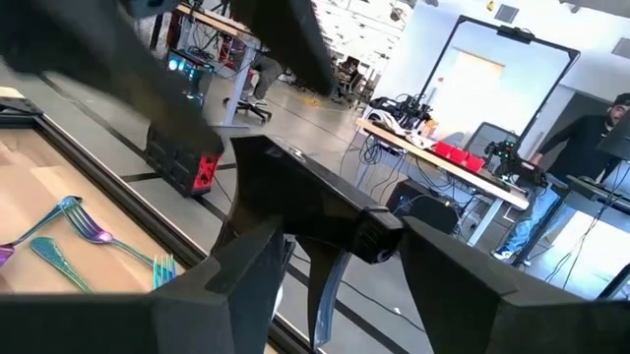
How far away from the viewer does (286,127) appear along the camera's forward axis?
4.137m

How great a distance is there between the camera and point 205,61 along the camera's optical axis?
327.0 centimetres

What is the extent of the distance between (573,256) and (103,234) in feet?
10.424

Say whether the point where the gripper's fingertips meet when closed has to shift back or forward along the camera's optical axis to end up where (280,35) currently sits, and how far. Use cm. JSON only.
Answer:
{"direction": "forward", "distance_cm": 3.1}

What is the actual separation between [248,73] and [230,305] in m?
3.435

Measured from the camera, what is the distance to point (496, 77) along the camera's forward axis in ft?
8.811

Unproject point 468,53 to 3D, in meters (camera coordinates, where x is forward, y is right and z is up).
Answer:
(2.750, 1.335, 1.045)

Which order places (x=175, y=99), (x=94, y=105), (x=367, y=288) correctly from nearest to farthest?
(x=175, y=99)
(x=367, y=288)
(x=94, y=105)

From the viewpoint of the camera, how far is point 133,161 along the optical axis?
2002 millimetres

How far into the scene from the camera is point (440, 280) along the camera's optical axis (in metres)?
0.079

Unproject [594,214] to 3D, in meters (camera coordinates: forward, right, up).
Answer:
(1.867, 1.649, -0.238)

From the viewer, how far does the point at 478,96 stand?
9.142ft

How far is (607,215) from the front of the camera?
185.7 cm

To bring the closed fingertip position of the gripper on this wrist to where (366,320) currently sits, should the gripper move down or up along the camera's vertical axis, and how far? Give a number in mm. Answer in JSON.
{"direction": "down", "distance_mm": 688}

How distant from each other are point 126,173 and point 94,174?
158.7cm

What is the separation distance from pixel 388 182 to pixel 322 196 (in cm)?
279.3

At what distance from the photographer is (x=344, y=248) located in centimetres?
11.9

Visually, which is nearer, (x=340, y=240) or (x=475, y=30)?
(x=340, y=240)

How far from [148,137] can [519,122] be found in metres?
2.851

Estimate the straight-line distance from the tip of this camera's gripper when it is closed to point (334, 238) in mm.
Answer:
13

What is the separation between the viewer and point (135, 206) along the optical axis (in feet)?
1.390

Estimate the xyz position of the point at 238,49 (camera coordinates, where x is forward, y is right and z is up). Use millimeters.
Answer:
(3223, -754, 1260)

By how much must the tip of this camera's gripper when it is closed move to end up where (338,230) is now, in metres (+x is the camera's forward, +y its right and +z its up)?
(0.010, -0.001, -0.002)

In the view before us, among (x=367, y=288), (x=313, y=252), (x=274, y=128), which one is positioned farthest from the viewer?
(x=274, y=128)

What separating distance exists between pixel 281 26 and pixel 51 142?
549 millimetres

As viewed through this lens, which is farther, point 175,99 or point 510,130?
point 510,130

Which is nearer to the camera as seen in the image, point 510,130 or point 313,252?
point 313,252
